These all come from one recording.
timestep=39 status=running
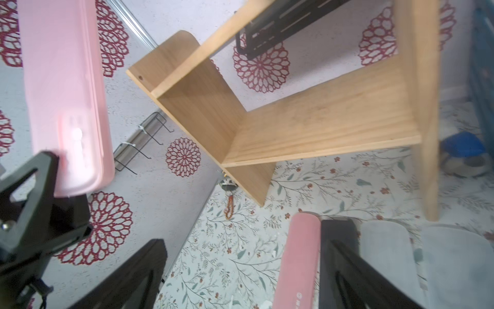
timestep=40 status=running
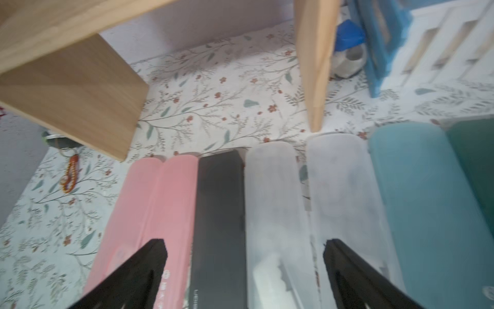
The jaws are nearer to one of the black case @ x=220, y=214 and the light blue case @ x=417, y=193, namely the black case.
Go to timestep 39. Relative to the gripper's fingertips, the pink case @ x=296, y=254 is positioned 120 millimetres to the right, 297 millimetres down and 201 millimetres forward.
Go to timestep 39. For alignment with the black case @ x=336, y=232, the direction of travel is right.
